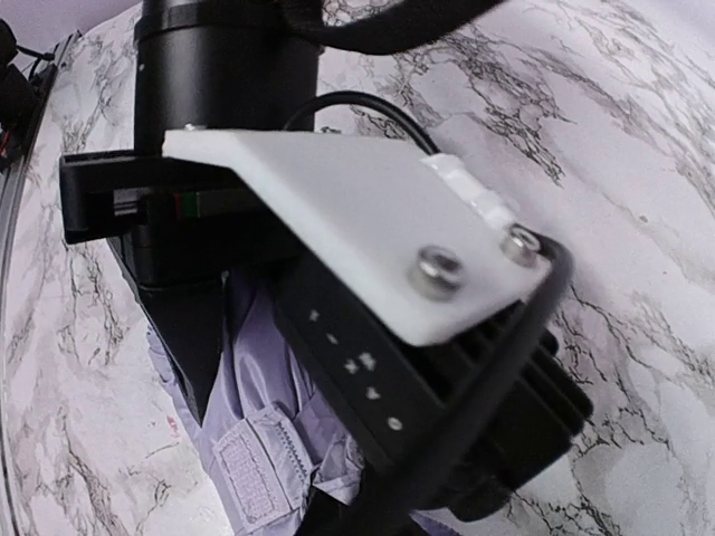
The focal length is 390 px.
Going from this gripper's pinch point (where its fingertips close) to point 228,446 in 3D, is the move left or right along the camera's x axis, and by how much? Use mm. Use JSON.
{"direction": "left", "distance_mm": 36}

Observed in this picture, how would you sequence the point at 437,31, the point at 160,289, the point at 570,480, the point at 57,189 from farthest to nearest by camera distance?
1. the point at 57,189
2. the point at 570,480
3. the point at 160,289
4. the point at 437,31

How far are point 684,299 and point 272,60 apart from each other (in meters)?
0.22

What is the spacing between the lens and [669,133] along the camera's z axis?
0.645ft

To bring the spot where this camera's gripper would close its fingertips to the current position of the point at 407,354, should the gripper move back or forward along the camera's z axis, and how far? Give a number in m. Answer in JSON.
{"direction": "back", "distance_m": 0.047}

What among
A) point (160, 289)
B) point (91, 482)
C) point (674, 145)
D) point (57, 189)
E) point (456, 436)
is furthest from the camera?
point (57, 189)

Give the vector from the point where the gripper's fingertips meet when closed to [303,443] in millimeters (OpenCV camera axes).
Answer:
(-13, -4, 2)

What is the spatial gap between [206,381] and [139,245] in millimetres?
50

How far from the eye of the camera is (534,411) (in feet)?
0.13

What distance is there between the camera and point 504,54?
245mm

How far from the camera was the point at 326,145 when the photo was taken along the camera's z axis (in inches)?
2.57

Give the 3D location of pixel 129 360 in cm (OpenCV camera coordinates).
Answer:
(-11.9, 5.1, 18.2)

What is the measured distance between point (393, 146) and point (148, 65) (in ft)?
0.23

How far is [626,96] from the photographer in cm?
21.5

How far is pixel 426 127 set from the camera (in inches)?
8.66

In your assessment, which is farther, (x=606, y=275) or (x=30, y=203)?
(x=30, y=203)

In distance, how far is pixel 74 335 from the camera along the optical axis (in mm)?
194

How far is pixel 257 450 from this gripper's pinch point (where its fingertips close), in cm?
2.7

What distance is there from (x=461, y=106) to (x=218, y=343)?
205 mm

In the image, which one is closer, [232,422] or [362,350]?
[362,350]

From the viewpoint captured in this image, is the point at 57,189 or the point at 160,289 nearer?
the point at 160,289

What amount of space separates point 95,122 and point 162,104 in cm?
29.1

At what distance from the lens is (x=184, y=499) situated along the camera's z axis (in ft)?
0.48

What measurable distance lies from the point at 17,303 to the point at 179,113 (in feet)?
0.82

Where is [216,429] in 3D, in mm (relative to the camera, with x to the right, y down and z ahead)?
(-40, 49, 104)

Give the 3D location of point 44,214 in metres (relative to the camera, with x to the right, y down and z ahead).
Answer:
(-0.251, -0.042, 0.248)

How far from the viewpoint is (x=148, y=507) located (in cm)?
14.7
